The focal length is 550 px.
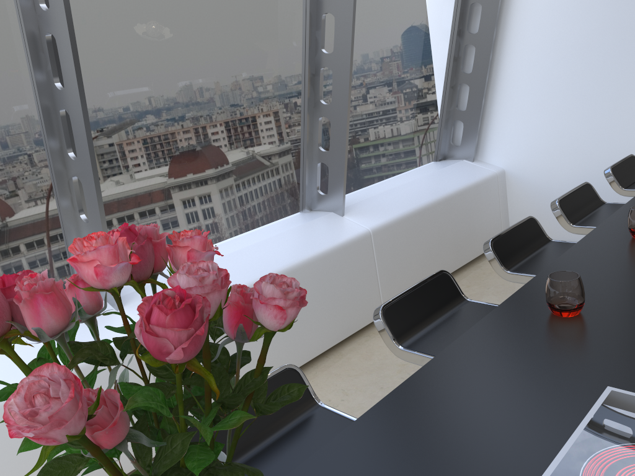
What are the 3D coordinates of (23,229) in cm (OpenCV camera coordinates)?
(-130, -4, 243)

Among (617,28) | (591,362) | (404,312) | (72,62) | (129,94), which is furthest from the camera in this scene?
(617,28)

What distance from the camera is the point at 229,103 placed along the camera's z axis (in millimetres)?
2980

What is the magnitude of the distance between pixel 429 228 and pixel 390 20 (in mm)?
1420

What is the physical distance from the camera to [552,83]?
3.96m

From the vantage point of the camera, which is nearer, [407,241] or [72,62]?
[72,62]

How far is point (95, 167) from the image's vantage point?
225 centimetres

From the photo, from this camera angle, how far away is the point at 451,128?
4.57m

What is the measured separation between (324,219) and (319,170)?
13.2 inches

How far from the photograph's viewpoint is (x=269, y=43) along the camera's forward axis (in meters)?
3.03

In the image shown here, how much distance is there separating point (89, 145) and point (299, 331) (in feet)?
4.85

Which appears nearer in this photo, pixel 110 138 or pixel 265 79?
pixel 110 138

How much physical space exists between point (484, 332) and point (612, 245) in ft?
2.45

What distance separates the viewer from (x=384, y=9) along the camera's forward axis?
359cm

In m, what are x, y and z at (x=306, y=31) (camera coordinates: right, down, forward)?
(-0.06, -1.19, 3.18)

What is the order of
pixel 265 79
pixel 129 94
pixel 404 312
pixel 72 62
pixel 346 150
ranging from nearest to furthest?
pixel 404 312 → pixel 72 62 → pixel 129 94 → pixel 265 79 → pixel 346 150

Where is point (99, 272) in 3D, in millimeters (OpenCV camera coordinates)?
(-205, 32, 518)

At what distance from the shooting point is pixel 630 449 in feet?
3.12

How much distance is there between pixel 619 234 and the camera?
1954 mm

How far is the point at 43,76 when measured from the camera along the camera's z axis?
2.25 meters

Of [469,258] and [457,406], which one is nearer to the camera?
[457,406]

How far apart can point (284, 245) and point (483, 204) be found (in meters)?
1.86

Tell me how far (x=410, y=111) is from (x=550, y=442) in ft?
11.4
